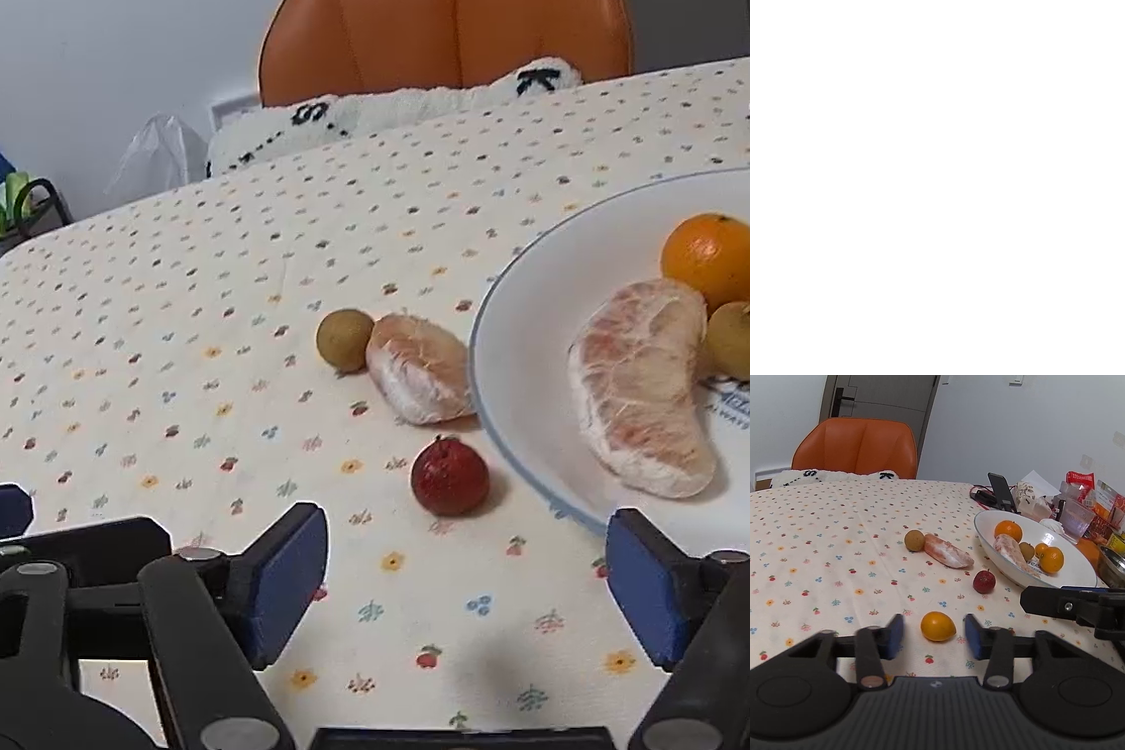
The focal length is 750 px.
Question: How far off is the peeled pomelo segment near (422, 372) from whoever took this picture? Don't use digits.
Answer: Twenty-seven centimetres.

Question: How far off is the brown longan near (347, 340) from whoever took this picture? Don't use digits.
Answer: Thirty-one centimetres.

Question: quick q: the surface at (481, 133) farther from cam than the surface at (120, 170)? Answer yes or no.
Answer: No.

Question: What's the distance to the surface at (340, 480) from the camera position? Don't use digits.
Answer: Twenty-seven centimetres.

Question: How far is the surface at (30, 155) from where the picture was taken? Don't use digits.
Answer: One hundred eighty-four centimetres.

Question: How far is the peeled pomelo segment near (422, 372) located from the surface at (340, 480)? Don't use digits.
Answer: Five centimetres.

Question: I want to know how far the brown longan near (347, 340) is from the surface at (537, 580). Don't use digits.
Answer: Fourteen centimetres.

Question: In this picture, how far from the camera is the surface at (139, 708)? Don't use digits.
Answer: Twenty-one centimetres.

